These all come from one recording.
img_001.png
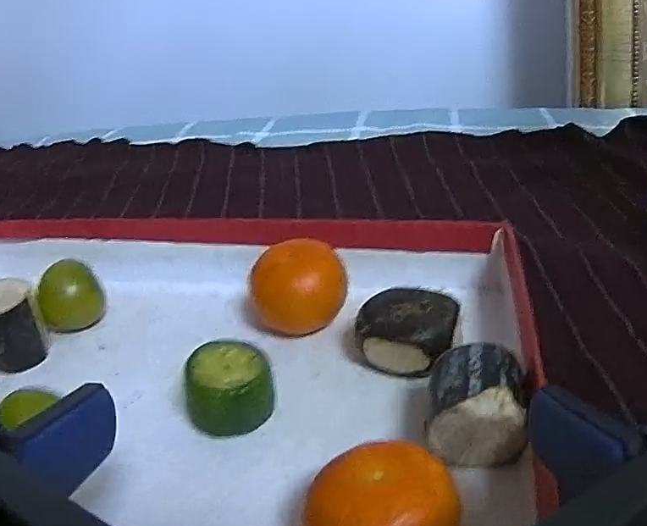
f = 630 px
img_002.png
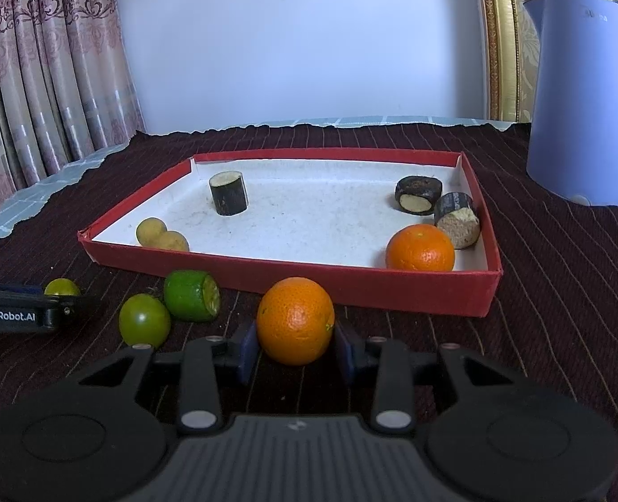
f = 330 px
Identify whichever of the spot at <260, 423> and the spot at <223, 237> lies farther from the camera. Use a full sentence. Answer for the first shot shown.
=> Between the spot at <260, 423> and the spot at <223, 237>, the one lying at greater depth is the spot at <223, 237>.
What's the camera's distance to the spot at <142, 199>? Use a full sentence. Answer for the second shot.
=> The spot at <142, 199> has a depth from the camera of 32.3 cm.
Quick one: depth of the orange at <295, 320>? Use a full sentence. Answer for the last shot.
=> Measured from the camera, the orange at <295, 320> is 13.0 cm away.
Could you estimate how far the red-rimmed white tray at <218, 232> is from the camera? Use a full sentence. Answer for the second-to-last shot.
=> The camera sees the red-rimmed white tray at <218, 232> at a depth of 31.4 cm.
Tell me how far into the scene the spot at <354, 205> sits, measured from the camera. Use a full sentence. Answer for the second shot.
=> The image puts the spot at <354, 205> at a depth of 29.7 cm.
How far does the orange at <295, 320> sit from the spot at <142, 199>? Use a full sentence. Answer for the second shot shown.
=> The real-world distance between the spot at <142, 199> and the orange at <295, 320> is approximately 27.3 cm.
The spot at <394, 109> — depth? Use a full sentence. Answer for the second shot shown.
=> In camera coordinates, the spot at <394, 109> has a depth of 82.2 cm.
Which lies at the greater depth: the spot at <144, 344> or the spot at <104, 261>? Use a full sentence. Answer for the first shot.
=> Of the spot at <144, 344> and the spot at <104, 261>, the one sitting further away is the spot at <104, 261>.
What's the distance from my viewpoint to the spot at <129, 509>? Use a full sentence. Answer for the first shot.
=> In camera coordinates, the spot at <129, 509> has a depth of 19.3 cm.
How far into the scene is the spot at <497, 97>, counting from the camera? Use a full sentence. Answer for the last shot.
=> As far as I can tell, the spot at <497, 97> is 59.0 cm from the camera.
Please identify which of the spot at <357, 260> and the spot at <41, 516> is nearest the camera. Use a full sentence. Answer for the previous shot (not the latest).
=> Checking the spot at <357, 260> against the spot at <41, 516>, the one with less depth is the spot at <41, 516>.
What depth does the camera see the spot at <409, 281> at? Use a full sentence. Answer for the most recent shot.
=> The spot at <409, 281> appears at a camera distance of 16.8 cm.
